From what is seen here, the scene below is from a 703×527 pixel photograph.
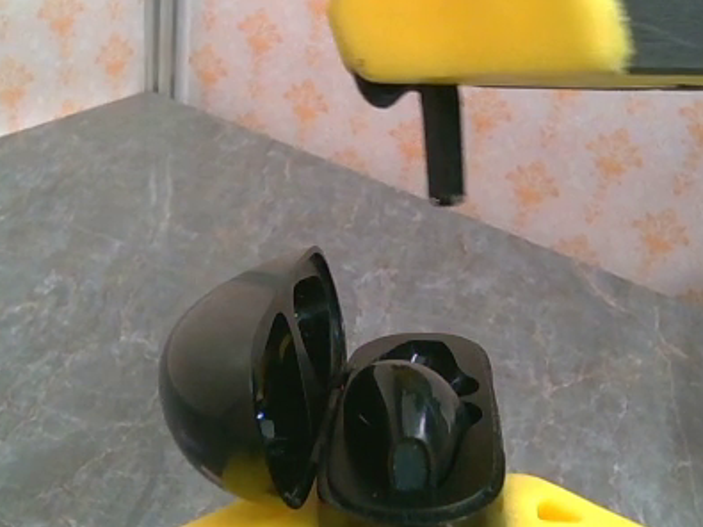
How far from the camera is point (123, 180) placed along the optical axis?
2.206 feet

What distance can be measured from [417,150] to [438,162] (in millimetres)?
691

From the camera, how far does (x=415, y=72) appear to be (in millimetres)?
96

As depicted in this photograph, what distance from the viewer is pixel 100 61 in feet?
2.687

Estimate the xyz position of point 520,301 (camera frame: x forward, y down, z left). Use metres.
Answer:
(0.609, 0.034, -0.149)

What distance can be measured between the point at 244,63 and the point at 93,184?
0.275 metres

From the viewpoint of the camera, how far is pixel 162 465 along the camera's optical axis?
40.8cm

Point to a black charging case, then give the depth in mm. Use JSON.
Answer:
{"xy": [412, 486], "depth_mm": 74}

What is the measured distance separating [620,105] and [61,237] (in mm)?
516

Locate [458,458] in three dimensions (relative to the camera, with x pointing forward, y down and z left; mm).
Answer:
(79, 22, -12)

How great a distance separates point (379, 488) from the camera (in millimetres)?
75

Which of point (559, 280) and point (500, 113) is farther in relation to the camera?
point (500, 113)

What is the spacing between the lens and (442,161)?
10.6 centimetres

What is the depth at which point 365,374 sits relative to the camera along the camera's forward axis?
0.277 ft

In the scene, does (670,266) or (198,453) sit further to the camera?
(670,266)

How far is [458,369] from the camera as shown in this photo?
0.097 metres

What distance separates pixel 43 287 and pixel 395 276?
27.5cm

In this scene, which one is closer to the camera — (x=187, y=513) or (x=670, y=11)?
(x=670, y=11)
